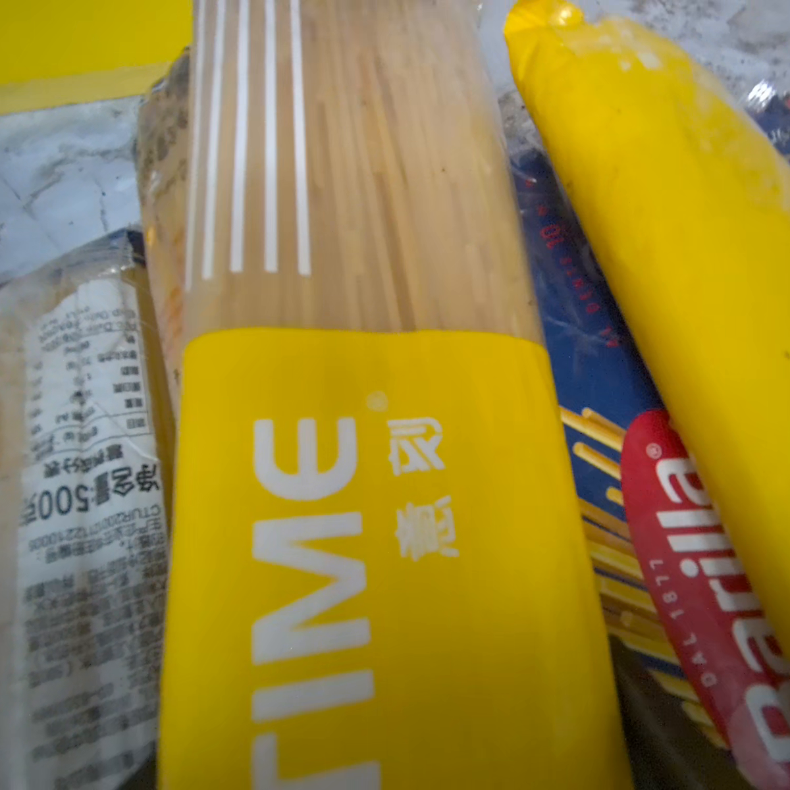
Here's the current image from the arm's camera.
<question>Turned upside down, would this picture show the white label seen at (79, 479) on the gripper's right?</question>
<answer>yes</answer>
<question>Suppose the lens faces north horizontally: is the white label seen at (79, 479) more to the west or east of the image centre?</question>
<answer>west</answer>
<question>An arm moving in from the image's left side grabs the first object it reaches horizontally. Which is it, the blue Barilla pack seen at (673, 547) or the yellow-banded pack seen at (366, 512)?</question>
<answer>the yellow-banded pack</answer>
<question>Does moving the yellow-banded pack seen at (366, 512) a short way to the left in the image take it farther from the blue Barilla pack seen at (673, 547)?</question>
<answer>yes</answer>
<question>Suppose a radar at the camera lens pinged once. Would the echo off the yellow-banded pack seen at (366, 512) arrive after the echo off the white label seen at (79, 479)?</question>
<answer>no</answer>
